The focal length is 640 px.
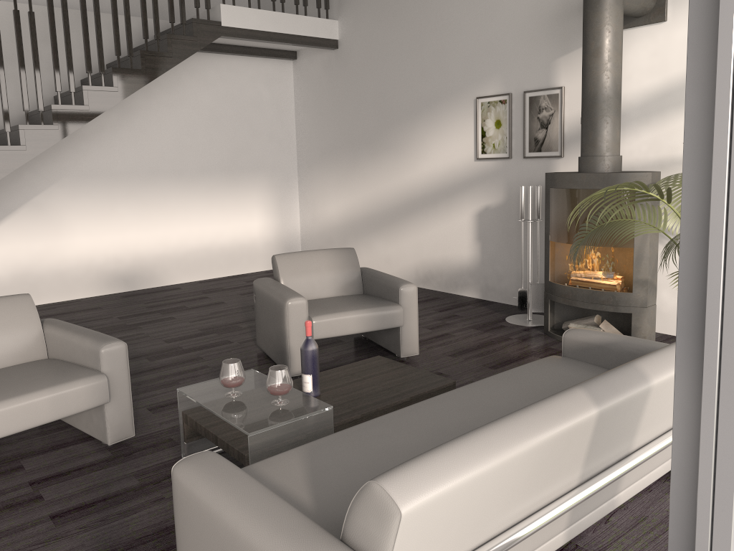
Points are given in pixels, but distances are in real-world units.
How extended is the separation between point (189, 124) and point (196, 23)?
1.39 metres

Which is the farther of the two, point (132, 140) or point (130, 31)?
point (132, 140)

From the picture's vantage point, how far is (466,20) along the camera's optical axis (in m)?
5.95

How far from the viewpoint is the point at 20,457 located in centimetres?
307

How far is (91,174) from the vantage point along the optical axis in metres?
6.78

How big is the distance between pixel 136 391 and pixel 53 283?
3.32 metres

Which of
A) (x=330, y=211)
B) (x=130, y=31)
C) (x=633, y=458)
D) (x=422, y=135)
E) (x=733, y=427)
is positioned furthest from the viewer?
(x=330, y=211)

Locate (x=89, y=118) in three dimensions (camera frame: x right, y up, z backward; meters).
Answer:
(-2.53, 1.20, -5.79)

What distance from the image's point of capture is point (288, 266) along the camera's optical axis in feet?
15.1

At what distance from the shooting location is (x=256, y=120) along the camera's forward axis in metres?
7.98

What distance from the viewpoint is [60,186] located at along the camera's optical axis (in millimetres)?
6601

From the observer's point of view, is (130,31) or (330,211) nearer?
(130,31)

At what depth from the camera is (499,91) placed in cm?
575

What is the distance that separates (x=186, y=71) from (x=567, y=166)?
14.7 feet

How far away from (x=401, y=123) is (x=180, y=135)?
2.60m

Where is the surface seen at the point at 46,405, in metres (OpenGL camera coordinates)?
(-1.40, -0.68, -2.78)

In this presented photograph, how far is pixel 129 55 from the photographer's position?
597cm

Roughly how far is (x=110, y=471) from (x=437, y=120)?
458 cm

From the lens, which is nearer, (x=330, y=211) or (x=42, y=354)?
(x=42, y=354)

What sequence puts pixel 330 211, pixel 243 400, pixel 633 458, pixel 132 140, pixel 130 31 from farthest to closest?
pixel 330 211 > pixel 132 140 > pixel 130 31 > pixel 243 400 > pixel 633 458

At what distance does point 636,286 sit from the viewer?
14.1ft

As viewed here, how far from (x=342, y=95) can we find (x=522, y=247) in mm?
3322

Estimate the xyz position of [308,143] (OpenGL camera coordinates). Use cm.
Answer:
(-75, 137, -816)
